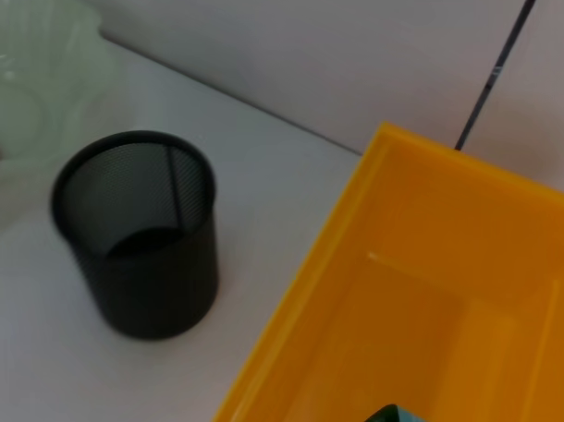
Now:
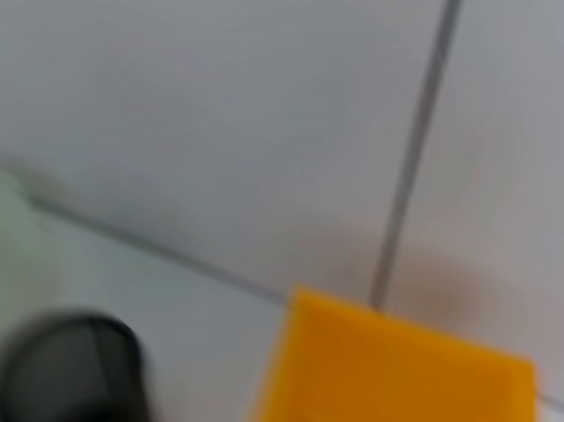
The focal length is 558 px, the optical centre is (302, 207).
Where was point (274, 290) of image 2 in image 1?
[333, 133]
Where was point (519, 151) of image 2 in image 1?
out of view
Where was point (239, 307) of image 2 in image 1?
[296, 149]
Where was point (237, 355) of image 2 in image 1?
[292, 195]
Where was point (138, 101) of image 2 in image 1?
out of view
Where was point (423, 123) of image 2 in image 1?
out of view
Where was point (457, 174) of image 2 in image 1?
out of view
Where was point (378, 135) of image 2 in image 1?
out of view
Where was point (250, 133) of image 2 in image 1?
out of view
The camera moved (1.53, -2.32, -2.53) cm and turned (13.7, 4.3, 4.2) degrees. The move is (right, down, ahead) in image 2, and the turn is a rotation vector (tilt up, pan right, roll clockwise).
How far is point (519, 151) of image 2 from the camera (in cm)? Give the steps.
In image 1: out of view, so can't triangulate
Estimated depth: about 32.3 cm
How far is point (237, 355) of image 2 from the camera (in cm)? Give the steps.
In image 1: (292, 195)
Lens distortion: small
Without the rotation = (292, 195) rotated by (-13.7, -4.3, -4.2) degrees = (253, 333)
Disparity in y = 333 - 355 = -22 px
Pixels from centre = 333 - 207 = 126 px
Depth = (focal length * move down - pixels from centre * move ahead) / disparity = (558 * (-2.32) - 126 * (-2.53)) / (-22) = (-1294.56 - (-318.78)) / (-22) = -975.78 / (-22) = 44.4 cm
